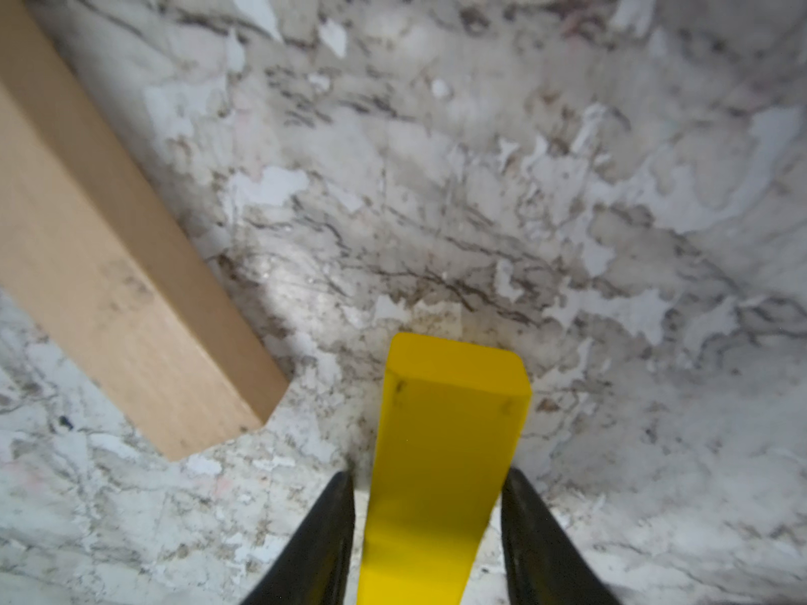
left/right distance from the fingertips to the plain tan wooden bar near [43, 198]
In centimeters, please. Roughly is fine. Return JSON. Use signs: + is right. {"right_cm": -6}
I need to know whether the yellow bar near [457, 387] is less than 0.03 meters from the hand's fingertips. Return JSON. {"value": false}
